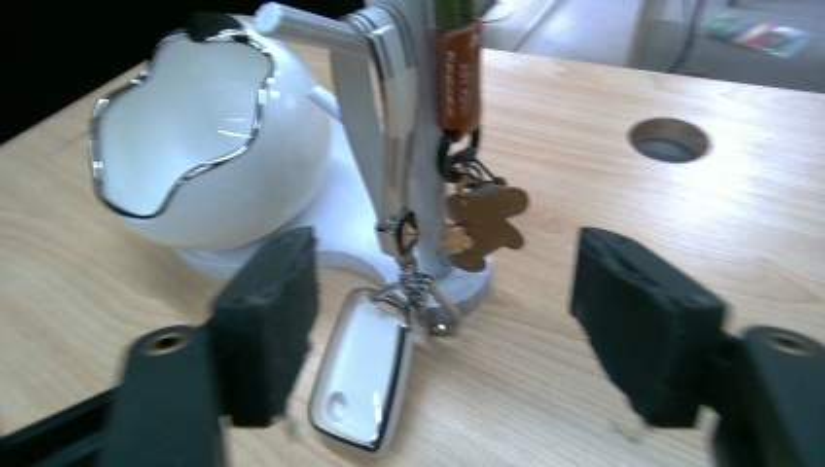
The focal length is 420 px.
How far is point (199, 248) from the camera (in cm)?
22.2
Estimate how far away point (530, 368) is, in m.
0.198
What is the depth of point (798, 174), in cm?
25.1
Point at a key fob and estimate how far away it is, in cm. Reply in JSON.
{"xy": [357, 395], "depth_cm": 18.1}
